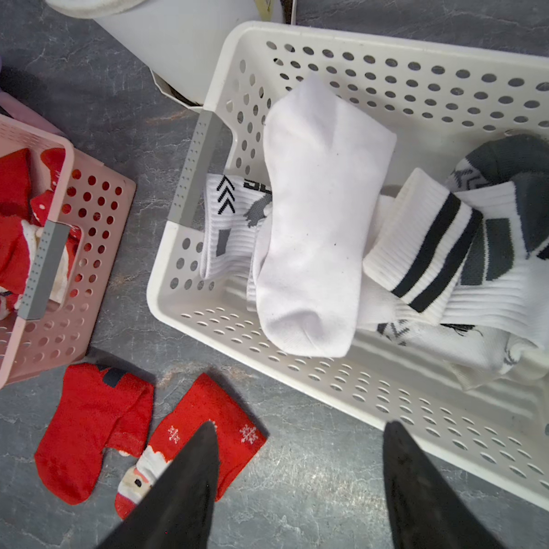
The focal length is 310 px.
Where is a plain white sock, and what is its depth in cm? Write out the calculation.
Position in the image: (327, 145)
Edge pixels: (283, 350), (338, 97)
Apparent span = √((338 - 283)² + (350 - 97)²) = 259 px
Real span ≈ 16.2 cm
Distance = focal length × real span / apparent span = 310 × 16.2 / 259 = 19.4 cm
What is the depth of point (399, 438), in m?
0.087
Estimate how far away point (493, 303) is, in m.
0.189
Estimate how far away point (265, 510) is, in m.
0.269
